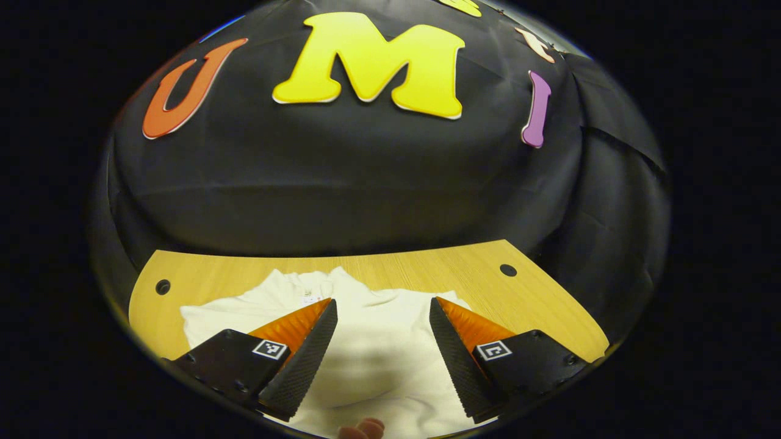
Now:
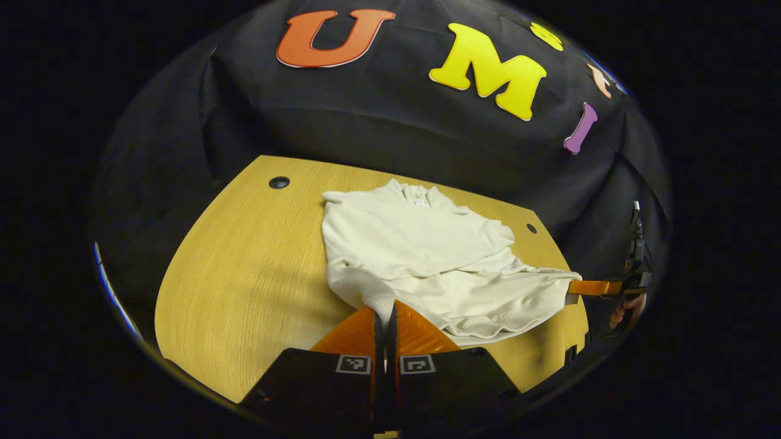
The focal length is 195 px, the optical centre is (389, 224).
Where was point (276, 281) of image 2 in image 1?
out of view
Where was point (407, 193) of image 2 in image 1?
[296, 288]
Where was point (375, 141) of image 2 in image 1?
[240, 217]
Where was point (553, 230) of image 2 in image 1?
[537, 252]
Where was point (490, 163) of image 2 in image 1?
[419, 203]
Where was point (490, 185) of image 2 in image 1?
[432, 233]
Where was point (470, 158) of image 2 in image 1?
[383, 206]
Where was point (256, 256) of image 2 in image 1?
out of view
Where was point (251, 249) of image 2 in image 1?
out of view
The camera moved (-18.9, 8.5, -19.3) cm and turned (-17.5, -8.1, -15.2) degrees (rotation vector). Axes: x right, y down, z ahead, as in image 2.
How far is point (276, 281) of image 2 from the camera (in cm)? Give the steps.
In image 1: out of view, so can't triangulate
Depth ≈ 28.0 cm
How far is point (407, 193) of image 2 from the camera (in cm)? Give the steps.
In image 1: (296, 288)
Lens distortion: too large to triangulate
Depth ≈ 54.9 cm
